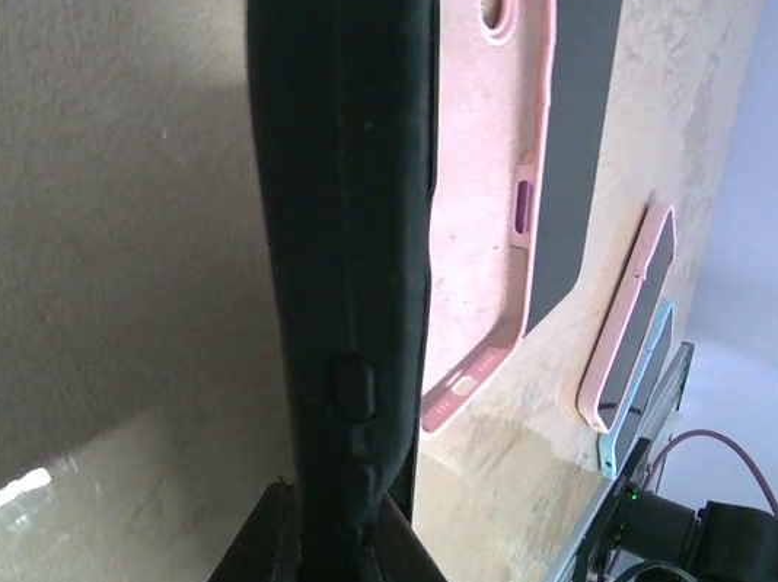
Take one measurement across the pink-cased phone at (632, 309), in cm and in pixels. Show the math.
Actual size ≈ 15.1 cm
Edges: (590, 425), (670, 205)
Size in pixels = √((670 - 590)² + (425 - 205)²) = 234 px
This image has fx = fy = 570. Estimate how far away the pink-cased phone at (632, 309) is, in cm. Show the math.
Depth = focal length · actual size / size in pixels = 570 · 15.1 / 234 = 36.8 cm
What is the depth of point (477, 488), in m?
0.251
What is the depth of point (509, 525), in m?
0.304
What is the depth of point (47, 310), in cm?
8.5
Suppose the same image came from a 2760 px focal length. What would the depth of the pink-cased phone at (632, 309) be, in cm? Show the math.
Depth = focal length · actual size / size in pixels = 2760 · 15.1 / 234 = 178.1 cm
